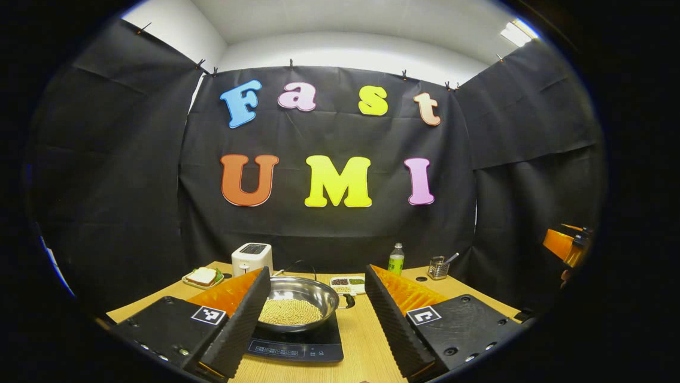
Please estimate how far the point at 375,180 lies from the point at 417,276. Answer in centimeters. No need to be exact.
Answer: 57 centimeters
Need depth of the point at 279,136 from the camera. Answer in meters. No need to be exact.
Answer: 0.89 meters
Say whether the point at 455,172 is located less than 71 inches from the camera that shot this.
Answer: Yep
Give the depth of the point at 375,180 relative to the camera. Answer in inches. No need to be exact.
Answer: 38 inches
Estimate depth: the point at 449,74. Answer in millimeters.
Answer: 1219 millimeters
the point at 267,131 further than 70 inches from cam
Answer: Nope
